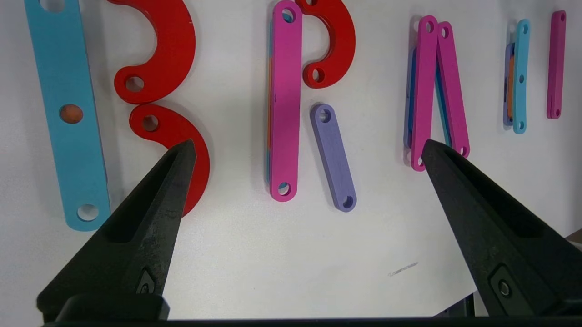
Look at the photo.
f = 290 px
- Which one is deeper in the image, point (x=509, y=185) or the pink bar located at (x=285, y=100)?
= point (x=509, y=185)
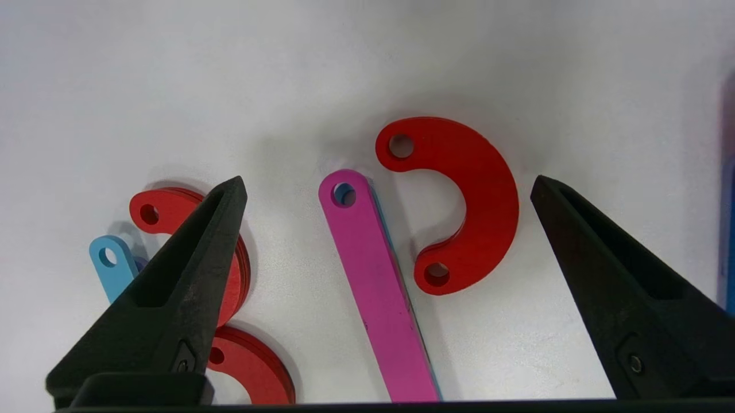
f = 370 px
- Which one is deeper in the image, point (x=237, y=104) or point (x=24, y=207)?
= point (x=24, y=207)
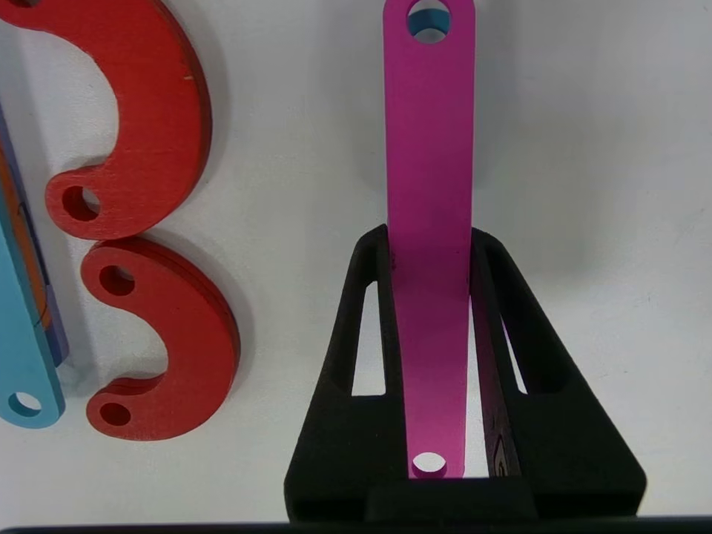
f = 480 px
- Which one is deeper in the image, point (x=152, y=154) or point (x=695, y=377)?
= point (x=695, y=377)
